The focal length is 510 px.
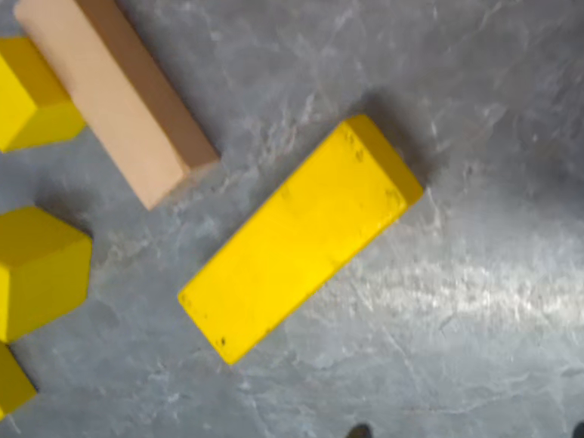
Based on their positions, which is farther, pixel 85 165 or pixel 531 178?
pixel 85 165

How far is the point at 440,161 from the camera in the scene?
14.7 centimetres

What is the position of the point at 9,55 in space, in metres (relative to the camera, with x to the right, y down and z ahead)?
(-0.083, -0.049, 0.195)

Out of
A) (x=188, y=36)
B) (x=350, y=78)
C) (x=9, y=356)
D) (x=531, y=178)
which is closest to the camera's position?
(x=531, y=178)

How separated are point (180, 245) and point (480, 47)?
0.430 ft

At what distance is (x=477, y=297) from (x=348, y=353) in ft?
0.175

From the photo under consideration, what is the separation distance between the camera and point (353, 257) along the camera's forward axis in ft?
0.571

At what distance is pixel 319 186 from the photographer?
155 millimetres

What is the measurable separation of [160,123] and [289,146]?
4.0 centimetres

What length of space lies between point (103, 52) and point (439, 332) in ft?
0.441

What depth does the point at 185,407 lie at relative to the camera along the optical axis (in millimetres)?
238

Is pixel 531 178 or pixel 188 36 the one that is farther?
pixel 188 36

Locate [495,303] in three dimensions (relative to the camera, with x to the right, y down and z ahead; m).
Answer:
(0.062, 0.025, 0.150)

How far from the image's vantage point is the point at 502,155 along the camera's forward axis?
5.34 inches

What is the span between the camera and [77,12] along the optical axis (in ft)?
0.607

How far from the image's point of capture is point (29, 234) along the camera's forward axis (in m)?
0.231

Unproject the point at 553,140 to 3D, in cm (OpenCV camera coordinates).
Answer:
(7.1, -2.0, 12.6)

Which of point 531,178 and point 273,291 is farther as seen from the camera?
point 273,291

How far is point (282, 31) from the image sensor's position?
164 mm

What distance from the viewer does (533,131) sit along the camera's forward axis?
0.129m

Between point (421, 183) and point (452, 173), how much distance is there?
0.42 inches

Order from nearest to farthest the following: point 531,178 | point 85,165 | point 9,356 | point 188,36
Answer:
point 531,178, point 188,36, point 85,165, point 9,356

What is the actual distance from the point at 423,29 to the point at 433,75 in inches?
0.49
